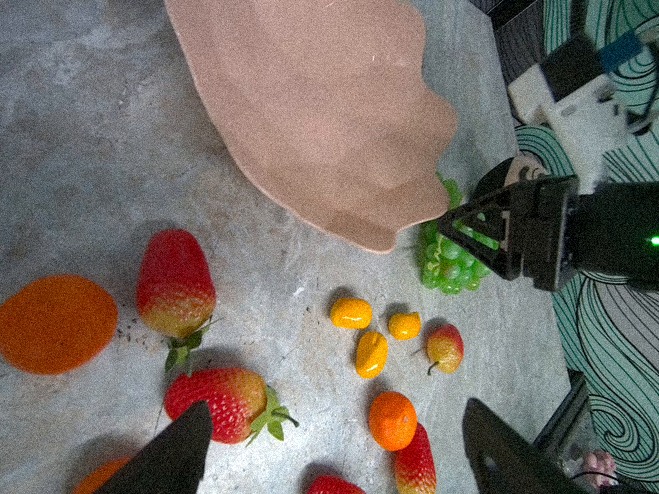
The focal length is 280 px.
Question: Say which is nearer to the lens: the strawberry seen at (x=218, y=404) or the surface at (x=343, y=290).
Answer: the strawberry seen at (x=218, y=404)

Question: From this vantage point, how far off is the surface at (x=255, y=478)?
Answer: 18.7cm

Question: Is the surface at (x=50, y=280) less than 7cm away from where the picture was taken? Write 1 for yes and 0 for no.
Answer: 0

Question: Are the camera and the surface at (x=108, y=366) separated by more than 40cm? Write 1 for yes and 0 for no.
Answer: 0

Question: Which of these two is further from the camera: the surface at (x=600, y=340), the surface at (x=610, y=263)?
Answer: the surface at (x=600, y=340)

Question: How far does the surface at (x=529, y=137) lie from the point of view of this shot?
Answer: 56.3cm

